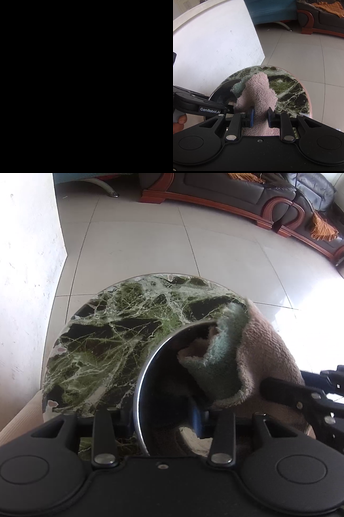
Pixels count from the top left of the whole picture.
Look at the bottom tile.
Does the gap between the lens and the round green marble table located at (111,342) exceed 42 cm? no
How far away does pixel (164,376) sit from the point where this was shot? approx. 12.9 cm
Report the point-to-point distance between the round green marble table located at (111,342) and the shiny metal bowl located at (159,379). approx. 8.3 cm
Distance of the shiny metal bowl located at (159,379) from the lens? approx. 12.7 cm
